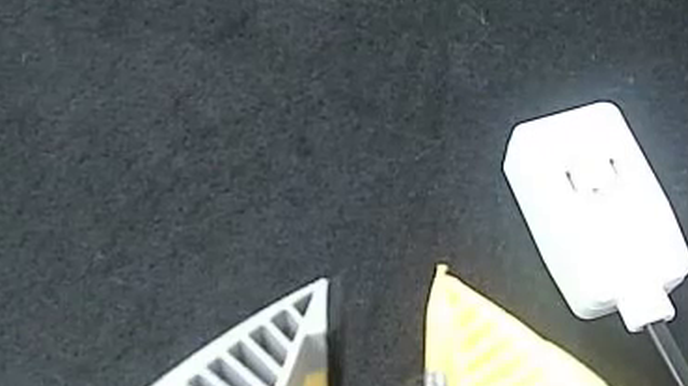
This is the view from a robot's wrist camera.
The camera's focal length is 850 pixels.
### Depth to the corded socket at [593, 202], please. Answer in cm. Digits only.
20

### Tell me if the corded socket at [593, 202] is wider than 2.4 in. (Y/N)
N.

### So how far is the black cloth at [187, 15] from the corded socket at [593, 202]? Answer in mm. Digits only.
130

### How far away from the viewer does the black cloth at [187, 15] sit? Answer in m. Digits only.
0.25

